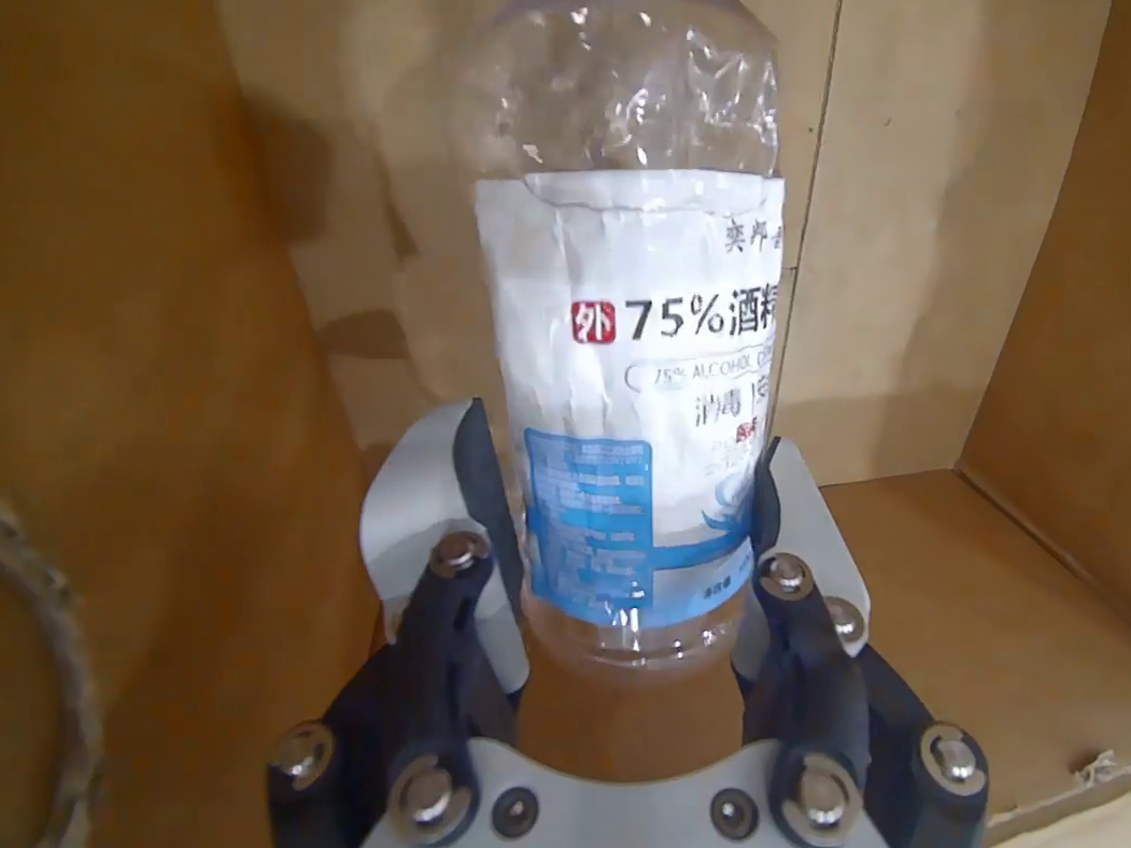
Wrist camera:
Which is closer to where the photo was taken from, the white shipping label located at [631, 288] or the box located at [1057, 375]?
white shipping label
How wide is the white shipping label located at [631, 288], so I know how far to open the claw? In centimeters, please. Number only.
5.1
